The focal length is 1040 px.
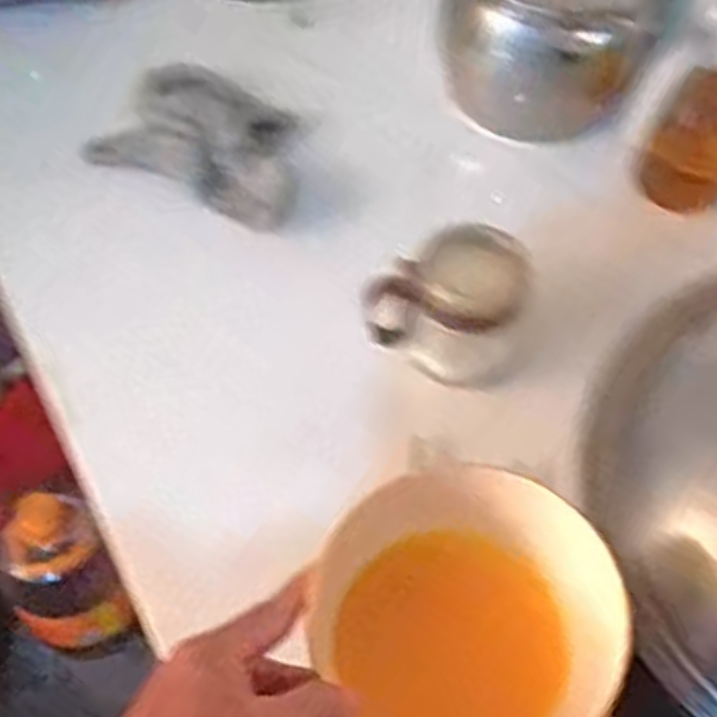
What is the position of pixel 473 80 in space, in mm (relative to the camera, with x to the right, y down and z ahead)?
(99, -235, 911)

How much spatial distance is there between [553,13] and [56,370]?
1.505ft

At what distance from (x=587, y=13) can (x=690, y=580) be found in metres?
0.475

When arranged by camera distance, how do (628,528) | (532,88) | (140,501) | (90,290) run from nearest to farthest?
(628,528)
(140,501)
(90,290)
(532,88)

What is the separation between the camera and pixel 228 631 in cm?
40.7

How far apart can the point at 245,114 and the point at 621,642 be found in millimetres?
587

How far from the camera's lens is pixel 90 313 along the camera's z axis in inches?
31.52

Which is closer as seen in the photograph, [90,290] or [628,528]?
[628,528]

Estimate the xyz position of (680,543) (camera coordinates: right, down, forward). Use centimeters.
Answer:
(17.3, 9.9, 54.7)

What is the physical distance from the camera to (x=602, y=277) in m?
0.897

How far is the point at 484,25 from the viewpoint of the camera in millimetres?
881

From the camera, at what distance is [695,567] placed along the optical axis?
54.2cm

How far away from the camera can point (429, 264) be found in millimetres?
710

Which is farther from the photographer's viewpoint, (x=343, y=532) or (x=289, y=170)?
(x=289, y=170)

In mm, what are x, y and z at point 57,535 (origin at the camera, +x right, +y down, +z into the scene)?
(-330, 195, 1144)

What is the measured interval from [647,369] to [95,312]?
42.6cm

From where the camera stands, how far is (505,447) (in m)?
0.744

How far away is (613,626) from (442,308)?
316 mm

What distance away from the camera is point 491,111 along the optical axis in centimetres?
91.6

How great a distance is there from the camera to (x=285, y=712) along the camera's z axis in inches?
14.54

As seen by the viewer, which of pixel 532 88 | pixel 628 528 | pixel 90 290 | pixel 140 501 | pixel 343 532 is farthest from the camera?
pixel 532 88

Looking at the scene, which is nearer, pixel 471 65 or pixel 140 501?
pixel 140 501

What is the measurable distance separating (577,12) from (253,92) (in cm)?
26.6
